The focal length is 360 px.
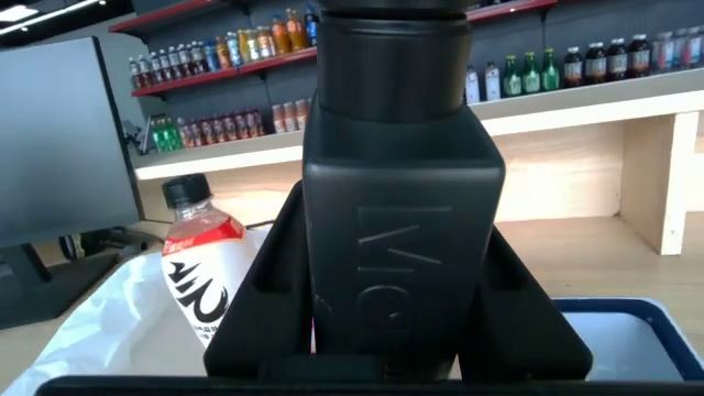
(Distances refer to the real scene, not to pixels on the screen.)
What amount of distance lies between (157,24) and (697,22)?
2606mm

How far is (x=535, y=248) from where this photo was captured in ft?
1.480

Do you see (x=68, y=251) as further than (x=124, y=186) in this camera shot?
Yes

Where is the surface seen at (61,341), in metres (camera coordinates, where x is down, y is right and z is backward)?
(0.083, -0.172, -0.211)

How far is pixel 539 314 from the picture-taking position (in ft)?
0.246

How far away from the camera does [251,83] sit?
211.1cm

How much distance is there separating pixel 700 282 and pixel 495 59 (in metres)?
1.754

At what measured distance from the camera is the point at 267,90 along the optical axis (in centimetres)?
211.8

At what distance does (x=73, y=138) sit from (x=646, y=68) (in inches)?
77.93

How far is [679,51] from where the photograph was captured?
4.778 feet

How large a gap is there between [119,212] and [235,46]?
60.90 inches

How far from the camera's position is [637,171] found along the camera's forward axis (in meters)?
0.438

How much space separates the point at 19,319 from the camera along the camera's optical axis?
0.540 m

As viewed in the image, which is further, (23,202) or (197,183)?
(23,202)

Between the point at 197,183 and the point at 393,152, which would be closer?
the point at 393,152

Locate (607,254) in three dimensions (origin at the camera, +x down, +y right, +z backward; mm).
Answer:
(62, 298, -412)

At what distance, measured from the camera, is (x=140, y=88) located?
1871 millimetres

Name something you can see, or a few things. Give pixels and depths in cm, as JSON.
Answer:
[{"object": "scanner", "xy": [631, 329], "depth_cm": 22.9}, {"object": "pink bottle", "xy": [204, 279], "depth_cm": 19.7}]
